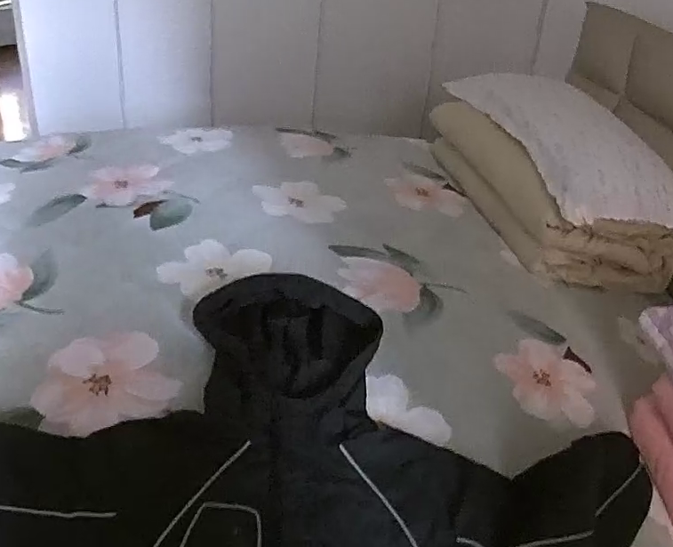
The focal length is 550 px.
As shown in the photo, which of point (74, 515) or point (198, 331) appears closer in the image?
point (74, 515)

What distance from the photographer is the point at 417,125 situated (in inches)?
95.38

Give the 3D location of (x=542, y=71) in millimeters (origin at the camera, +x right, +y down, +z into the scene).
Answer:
(1003, -966, 2334)

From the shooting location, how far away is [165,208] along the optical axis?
1125 millimetres

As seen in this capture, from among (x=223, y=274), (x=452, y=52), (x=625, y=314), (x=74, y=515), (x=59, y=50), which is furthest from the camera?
(x=452, y=52)

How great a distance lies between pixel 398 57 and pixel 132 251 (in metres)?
1.66

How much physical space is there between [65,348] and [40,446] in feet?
0.71

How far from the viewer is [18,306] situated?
0.81 metres

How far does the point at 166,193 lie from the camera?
117.6cm

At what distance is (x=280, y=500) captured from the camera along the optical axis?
0.61m

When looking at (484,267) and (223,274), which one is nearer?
(223,274)

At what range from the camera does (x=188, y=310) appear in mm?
874

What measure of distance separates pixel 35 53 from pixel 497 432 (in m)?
2.06

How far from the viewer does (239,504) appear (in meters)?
0.59

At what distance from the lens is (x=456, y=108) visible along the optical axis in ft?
4.94

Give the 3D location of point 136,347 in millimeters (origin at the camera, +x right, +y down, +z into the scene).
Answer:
(-300, 108, 783)

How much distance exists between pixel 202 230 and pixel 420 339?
473 millimetres

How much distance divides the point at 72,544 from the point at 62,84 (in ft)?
6.49

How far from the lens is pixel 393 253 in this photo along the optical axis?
113.8cm

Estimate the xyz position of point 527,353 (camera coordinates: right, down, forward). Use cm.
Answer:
(35.9, 12.7, 97.3)

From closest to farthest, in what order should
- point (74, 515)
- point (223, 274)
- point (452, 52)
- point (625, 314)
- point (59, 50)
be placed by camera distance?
1. point (74, 515)
2. point (223, 274)
3. point (625, 314)
4. point (59, 50)
5. point (452, 52)

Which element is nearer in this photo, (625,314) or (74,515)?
(74,515)

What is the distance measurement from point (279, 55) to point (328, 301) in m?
1.61
